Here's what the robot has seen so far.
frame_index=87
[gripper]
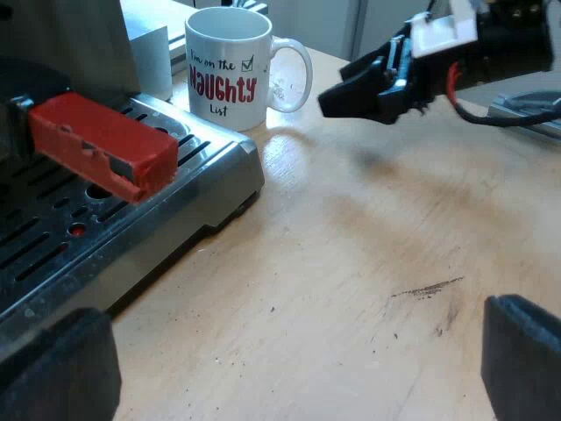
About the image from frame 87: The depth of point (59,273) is 30.2 cm.
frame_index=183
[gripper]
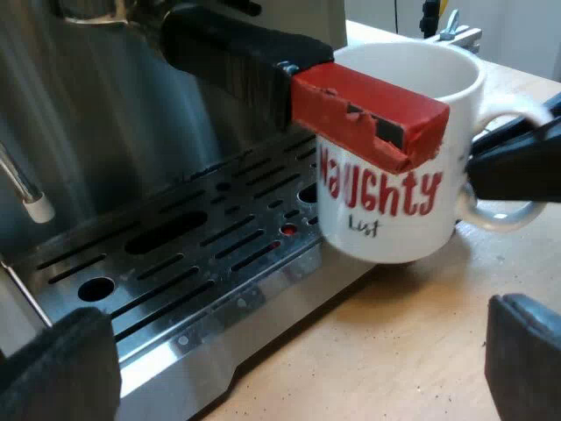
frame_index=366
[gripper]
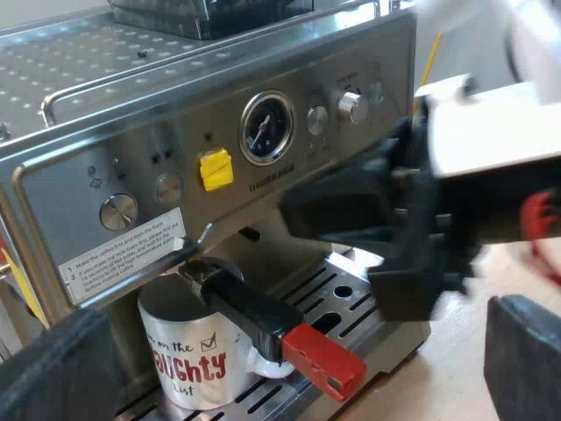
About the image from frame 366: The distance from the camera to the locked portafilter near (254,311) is 30.7 cm.
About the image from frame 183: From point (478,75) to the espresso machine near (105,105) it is 20.4 cm.
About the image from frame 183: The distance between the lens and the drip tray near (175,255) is 31.3 cm.
